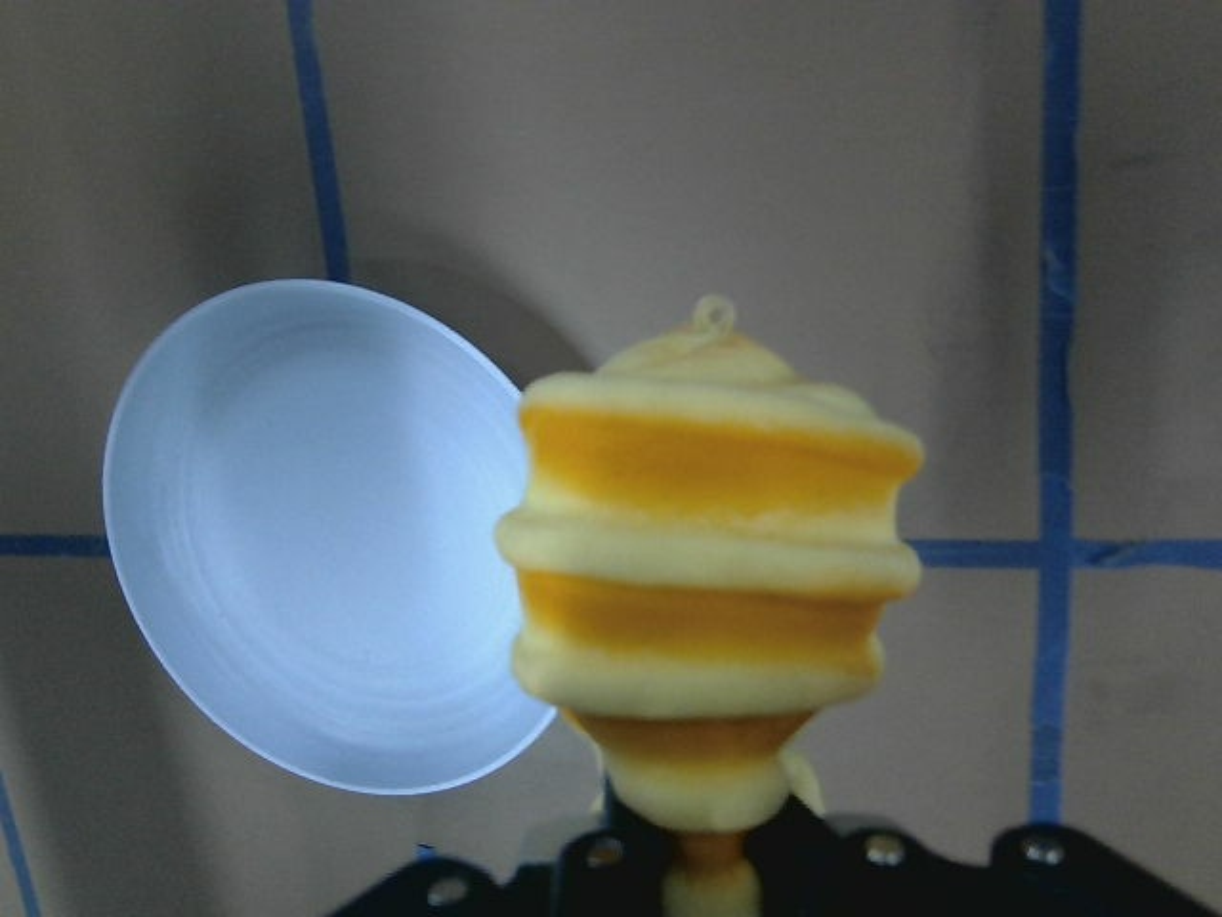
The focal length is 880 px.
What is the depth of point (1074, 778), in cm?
29.3
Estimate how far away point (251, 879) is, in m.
0.398
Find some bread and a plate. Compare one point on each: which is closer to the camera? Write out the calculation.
Bread: pixel (707, 574), depth ≈ 10.7 cm
Plate: pixel (306, 533), depth ≈ 34.4 cm
Compare the depths: 10.7 < 34.4
Closer: bread
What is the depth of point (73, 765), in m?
0.409
